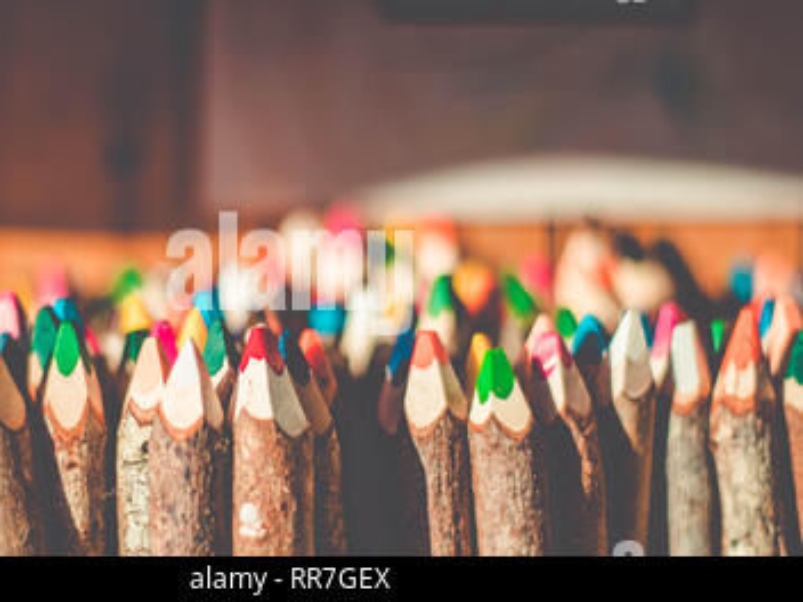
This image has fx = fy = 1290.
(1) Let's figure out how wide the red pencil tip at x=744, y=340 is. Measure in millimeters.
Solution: 5 mm
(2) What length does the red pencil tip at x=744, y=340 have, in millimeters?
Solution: 11 mm
